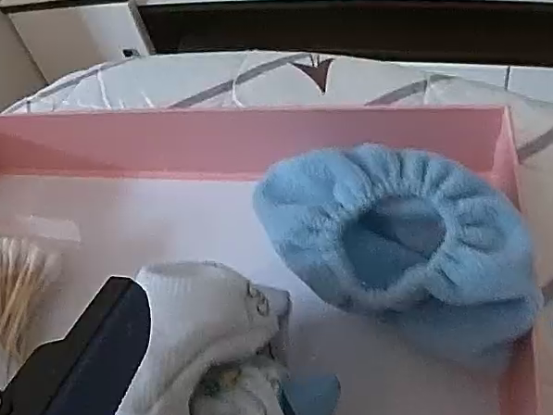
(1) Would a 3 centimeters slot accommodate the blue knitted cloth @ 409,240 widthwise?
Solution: No.
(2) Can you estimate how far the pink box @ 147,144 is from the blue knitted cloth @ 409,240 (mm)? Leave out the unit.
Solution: 141
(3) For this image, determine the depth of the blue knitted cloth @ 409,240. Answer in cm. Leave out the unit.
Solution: 18.8
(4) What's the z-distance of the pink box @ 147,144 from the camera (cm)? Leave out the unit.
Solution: 26.1
